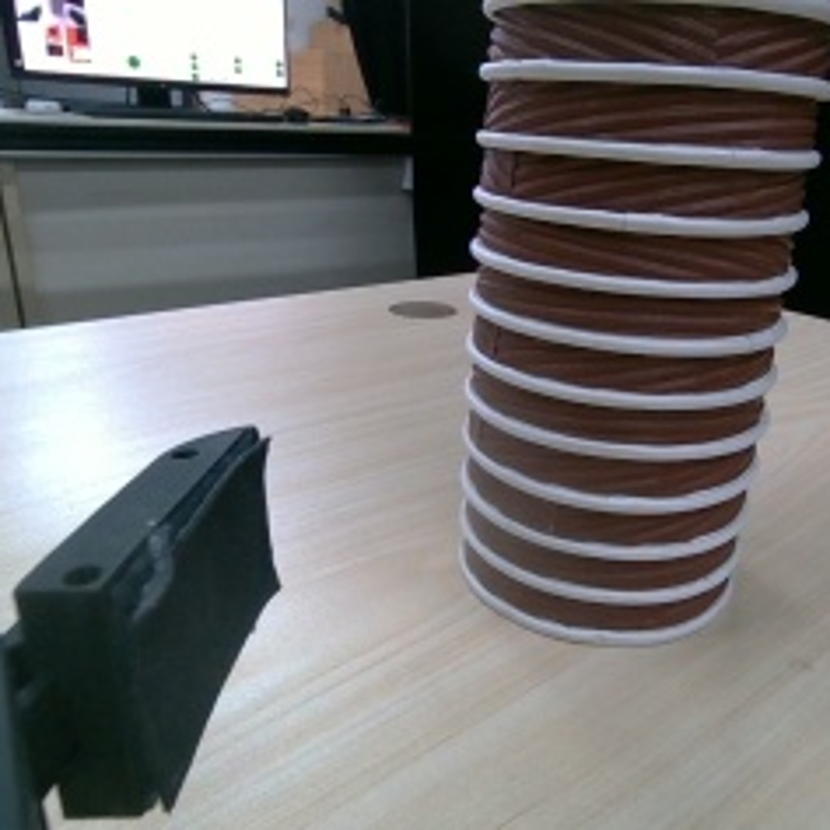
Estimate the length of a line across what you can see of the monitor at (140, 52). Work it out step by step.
Real span: about 60.1 cm
Edge pixels: (5, 52), (285, 52)
Span in pixels = 285 - 5 = 280 px
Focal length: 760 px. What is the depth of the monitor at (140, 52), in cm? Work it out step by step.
Distance = focal length * real span / span in pixels = 760 * 60.1 / 280 = 163.1 cm
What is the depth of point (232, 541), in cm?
9.1
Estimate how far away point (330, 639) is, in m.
0.21
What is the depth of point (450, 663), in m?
0.20
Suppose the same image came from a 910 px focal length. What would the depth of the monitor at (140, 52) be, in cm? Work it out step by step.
Distance = focal length * real span / span in pixels = 910 * 60.1 / 280 = 195.3 cm
